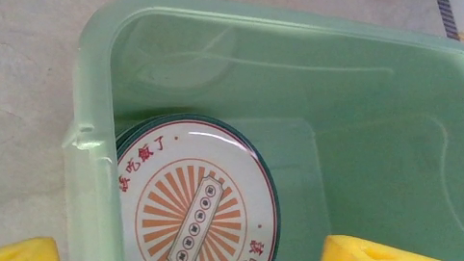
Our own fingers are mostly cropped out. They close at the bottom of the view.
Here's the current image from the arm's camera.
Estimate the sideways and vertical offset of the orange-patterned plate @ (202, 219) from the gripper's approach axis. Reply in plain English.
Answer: Shift 1.4 centimetres to the right and 16.1 centimetres down.
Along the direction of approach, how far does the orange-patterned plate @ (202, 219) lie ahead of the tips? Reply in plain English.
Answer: About 19.5 centimetres, forward only.
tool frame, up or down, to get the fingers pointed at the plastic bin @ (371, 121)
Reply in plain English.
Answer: In the tool frame, the vertical direction toward the plastic bin @ (371, 121) is down.
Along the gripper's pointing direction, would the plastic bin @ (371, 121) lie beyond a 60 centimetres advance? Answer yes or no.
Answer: no
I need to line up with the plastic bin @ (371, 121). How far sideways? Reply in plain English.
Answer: Looks like 20.0 centimetres to the right.
